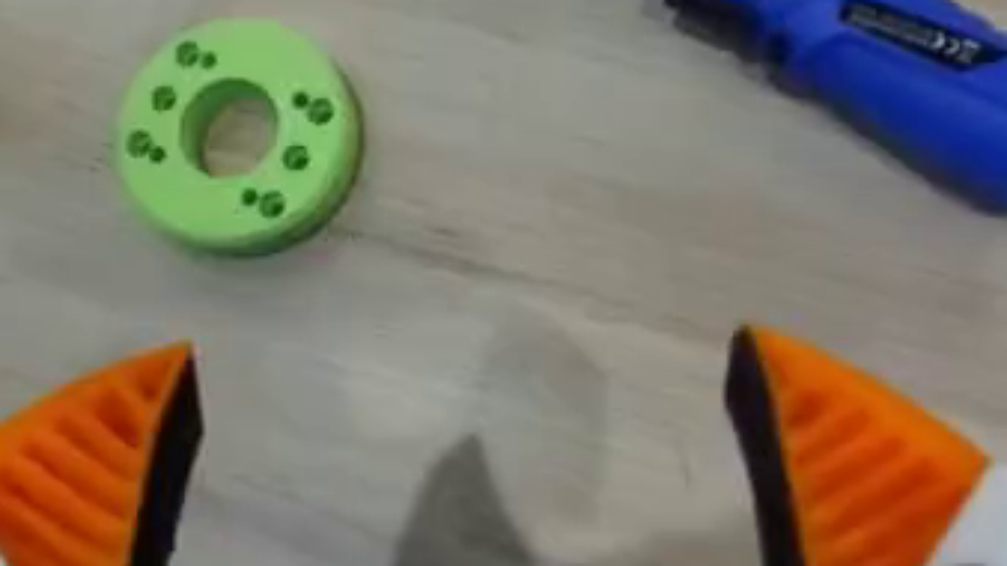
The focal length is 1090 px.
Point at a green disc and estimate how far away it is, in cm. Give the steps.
Location: (254, 210)
Endpoints: (117, 137), (359, 137)
Apparent span = 359 - 117 = 242 px
Actual span ≈ 9.2 cm
Distance = focal length × actual span / apparent span = 1090 × 9.2 / 242 = 41.4 cm
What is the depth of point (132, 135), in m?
0.41
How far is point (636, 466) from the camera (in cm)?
37.6
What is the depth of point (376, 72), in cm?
41.9
